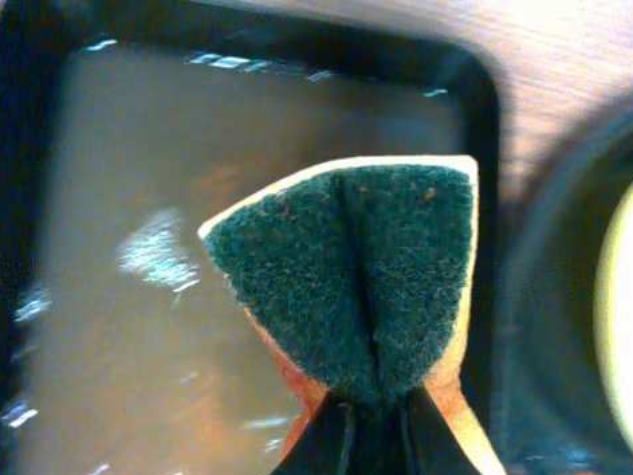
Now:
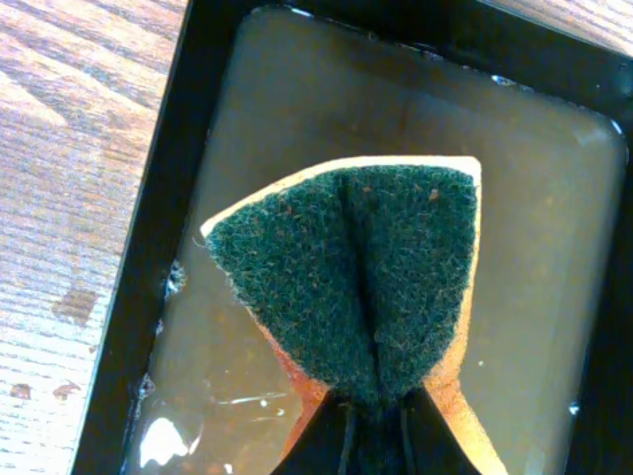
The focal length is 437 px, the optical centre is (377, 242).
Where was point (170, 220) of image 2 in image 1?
[16, 246]
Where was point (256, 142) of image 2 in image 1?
[101, 167]
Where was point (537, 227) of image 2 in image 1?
hidden
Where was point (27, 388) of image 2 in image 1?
out of view
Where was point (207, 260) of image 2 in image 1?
[68, 280]
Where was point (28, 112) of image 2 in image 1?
out of view
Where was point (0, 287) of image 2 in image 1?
out of view
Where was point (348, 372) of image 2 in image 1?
moved
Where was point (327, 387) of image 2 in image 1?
on the gripper
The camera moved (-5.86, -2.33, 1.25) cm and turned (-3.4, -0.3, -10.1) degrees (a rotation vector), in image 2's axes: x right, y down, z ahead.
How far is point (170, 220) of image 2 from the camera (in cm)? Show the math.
Same point in image 1: (16, 246)
Lens distortion: small
Without the rotation = (16, 246) rotated by (3.4, 0.3, 10.1) degrees = (25, 157)
Disparity in x = 25 - 170 = -145 px
Pixels from centre = 25 - 377 = -352 px
Depth = (focal length * move right - pixels from centre * move ahead) / disparity = (437 * (-5.86) - (-352) * 1.25) / (-145) = (-2560.82 - (-440)) / (-145) = -2120.82 / (-145) = 14.6 cm
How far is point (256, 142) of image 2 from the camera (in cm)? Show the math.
Same point in image 1: (101, 167)
Lens distortion: small
Without the rotation = (101, 167) rotated by (3.4, 0.3, 10.1) degrees = (120, 93)
Disparity in x = 120 - 256 = -136 px
Pixels from centre = 120 - 377 = -257 px
Depth = (focal length * move right - pixels from centre * move ahead) / disparity = (437 * (-5.86) - (-257) * 1.25) / (-136) = (-2560.82 - (-321.25)) / (-136) = -2239.57 / (-136) = 16.5 cm
